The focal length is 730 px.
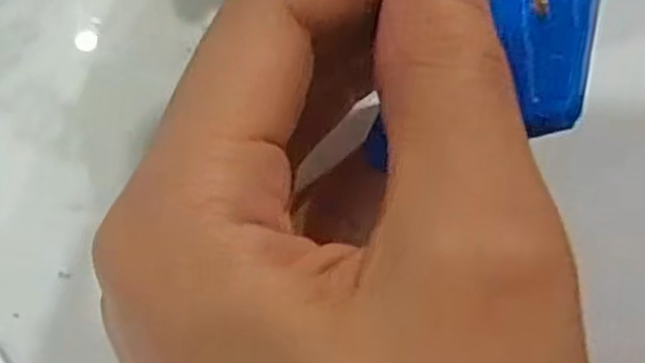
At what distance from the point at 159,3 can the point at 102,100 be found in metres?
0.030

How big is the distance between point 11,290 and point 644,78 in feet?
0.521

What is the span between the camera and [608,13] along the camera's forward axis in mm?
196

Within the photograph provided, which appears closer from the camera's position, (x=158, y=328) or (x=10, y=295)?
(x=158, y=328)

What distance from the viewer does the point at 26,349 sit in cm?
15.5

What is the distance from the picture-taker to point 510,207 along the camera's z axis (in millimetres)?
84

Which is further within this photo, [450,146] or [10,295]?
[10,295]

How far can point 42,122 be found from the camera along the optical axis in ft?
0.575

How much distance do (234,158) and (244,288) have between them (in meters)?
0.020

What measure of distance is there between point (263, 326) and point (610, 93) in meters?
0.134

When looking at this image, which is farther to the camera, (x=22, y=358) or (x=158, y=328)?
(x=22, y=358)

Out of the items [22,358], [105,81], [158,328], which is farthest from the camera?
[105,81]

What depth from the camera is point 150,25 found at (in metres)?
0.187

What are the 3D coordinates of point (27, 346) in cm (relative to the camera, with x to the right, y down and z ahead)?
(-6.7, 3.7, 15.6)

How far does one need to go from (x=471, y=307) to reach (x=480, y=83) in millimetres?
33

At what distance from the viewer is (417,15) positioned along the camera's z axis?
4.30 inches

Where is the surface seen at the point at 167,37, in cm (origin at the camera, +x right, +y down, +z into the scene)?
(-4.0, -3.6, 18.6)

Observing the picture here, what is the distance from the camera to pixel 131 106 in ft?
0.587

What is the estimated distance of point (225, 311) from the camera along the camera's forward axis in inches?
3.37

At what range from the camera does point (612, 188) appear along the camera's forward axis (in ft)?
0.596

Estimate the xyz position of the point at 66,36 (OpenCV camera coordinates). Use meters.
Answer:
(-0.066, -0.037, 0.184)

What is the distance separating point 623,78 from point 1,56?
0.154 metres

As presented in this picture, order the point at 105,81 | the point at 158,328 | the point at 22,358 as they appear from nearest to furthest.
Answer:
1. the point at 158,328
2. the point at 22,358
3. the point at 105,81
